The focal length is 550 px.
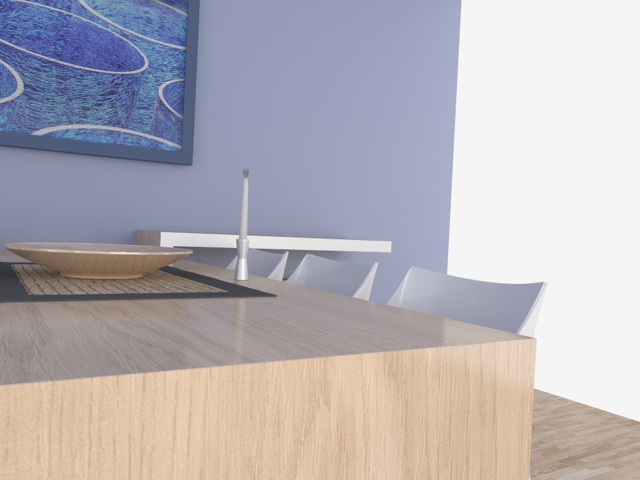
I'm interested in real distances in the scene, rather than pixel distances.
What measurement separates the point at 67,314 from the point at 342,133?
2733 mm

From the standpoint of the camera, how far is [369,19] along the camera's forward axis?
3.55 metres

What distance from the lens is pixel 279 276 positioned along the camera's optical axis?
7.14 ft

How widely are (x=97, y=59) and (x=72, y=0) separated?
277 millimetres

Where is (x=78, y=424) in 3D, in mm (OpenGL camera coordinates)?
(-242, -184, -554)

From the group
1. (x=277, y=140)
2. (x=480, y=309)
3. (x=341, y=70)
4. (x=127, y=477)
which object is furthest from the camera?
(x=341, y=70)

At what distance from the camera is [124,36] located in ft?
8.93

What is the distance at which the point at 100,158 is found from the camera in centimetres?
275

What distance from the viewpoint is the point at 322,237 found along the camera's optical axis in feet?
11.3

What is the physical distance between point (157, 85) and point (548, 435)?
99.3 inches

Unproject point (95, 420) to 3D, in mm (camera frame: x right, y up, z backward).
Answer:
(-228, -183, -562)

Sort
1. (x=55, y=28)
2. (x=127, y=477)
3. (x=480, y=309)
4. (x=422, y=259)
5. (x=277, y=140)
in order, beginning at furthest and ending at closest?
(x=422, y=259), (x=277, y=140), (x=55, y=28), (x=480, y=309), (x=127, y=477)

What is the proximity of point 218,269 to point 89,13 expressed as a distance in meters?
1.51

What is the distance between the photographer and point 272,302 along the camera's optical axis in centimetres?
120

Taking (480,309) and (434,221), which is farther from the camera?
(434,221)

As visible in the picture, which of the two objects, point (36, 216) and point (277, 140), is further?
point (277, 140)

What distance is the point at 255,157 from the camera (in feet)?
10.4

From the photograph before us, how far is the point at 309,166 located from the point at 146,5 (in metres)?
1.23

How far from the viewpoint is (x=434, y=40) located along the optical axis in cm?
384

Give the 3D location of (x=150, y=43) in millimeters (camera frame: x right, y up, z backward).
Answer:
(-853, 988, -2785)

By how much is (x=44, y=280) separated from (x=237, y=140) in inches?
73.3

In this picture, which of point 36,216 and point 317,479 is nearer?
point 317,479

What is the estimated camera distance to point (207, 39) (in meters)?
3.01
